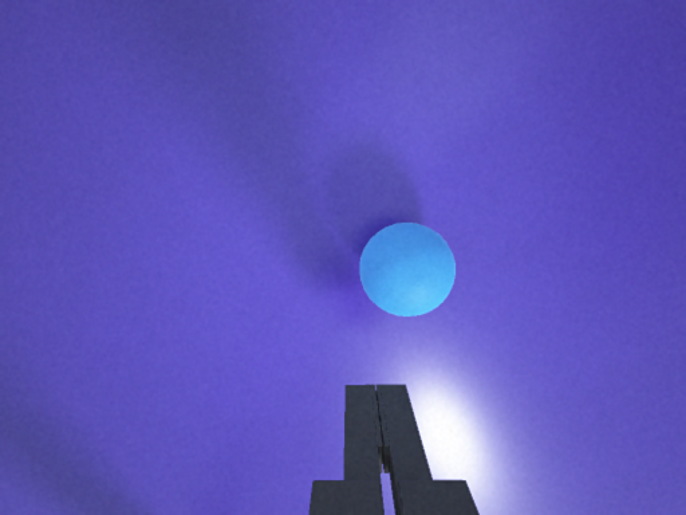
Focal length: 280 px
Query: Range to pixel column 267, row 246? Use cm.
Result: about 18.3 centimeters
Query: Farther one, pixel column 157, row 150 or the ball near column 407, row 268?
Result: pixel column 157, row 150
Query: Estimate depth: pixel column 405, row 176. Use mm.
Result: about 174 millimeters
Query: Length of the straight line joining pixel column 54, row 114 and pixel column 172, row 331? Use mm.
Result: about 147 millimeters
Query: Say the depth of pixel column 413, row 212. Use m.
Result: about 0.179 meters
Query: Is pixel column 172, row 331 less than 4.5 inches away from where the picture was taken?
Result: nope
